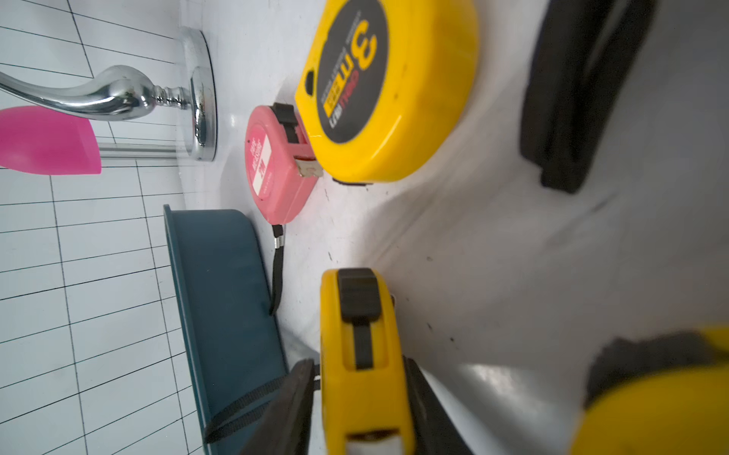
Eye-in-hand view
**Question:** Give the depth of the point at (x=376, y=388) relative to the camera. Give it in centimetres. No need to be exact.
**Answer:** It's roughly 7 cm from the lens.

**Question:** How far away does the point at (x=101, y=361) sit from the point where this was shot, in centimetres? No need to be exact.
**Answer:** The depth is 60 cm.

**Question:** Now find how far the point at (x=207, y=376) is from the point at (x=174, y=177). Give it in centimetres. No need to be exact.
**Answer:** Estimated: 80 cm.

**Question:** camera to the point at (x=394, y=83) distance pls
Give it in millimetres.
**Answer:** Somewhere near 58 mm.

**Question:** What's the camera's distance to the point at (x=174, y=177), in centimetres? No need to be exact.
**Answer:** About 79 cm from the camera.

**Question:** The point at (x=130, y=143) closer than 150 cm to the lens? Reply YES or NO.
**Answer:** YES.

